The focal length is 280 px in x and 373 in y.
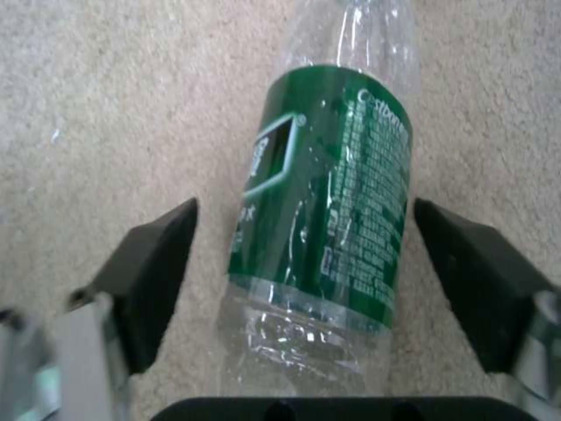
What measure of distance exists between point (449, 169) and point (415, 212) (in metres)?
0.035

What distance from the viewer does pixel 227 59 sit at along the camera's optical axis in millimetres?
164

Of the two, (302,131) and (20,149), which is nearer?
(302,131)

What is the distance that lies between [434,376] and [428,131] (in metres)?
0.093

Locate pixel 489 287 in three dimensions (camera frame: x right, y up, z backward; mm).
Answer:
(62, -17, -85)

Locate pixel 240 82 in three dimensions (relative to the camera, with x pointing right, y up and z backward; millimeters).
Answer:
(-23, 55, -163)

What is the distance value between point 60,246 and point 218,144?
0.323ft

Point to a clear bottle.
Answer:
[327,193]

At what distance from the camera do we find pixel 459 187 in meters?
0.146

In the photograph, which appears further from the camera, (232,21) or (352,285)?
(232,21)

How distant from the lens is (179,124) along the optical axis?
16.3 cm

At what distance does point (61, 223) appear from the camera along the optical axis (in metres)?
0.161

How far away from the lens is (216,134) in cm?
16.1

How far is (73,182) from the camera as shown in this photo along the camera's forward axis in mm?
164

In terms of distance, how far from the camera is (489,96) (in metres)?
0.150

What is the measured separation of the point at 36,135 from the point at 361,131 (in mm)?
188

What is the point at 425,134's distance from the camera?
151mm
